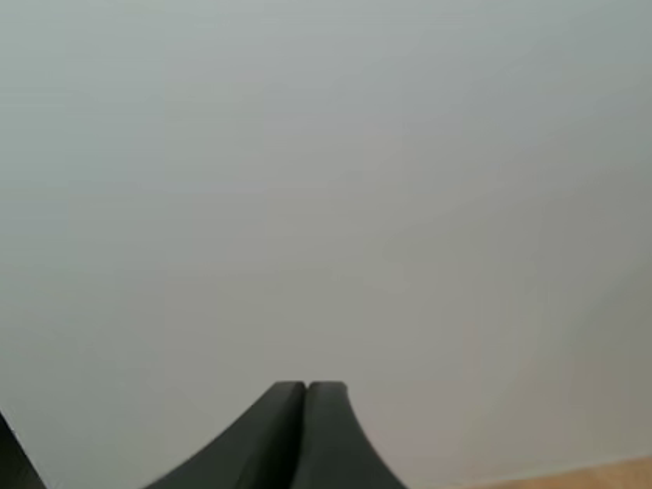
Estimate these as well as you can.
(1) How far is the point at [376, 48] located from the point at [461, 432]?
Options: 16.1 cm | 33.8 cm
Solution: 33.8 cm
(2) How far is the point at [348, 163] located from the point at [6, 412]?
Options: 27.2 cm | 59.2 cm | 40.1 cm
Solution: 40.1 cm
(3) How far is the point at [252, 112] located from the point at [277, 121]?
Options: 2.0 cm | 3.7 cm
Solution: 2.0 cm
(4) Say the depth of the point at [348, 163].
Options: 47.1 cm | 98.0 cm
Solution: 47.1 cm
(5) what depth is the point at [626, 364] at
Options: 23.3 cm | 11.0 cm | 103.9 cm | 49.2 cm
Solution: 49.2 cm
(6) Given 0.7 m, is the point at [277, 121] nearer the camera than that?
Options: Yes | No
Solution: Yes
